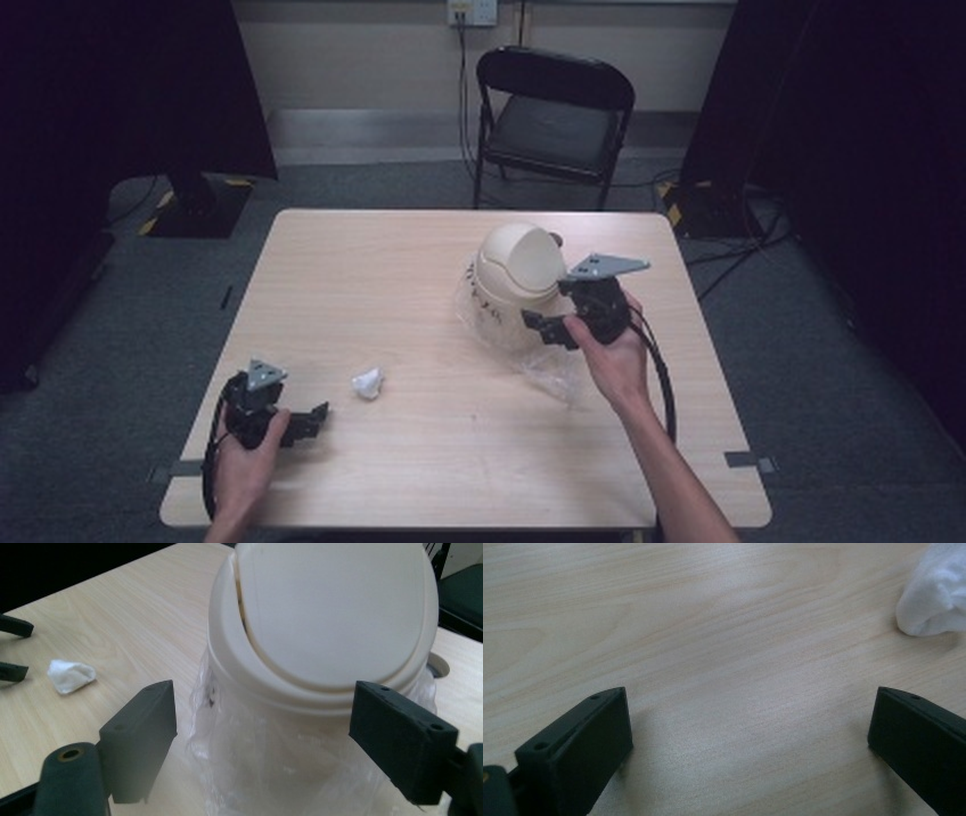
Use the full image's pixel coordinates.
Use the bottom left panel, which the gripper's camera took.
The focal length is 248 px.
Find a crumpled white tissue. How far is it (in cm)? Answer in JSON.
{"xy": [70, 675], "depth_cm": 28.0}
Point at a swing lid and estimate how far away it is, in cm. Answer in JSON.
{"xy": [325, 628], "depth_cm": 12.3}
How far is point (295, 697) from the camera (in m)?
0.118
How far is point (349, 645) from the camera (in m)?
0.122
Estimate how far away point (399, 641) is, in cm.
12.3
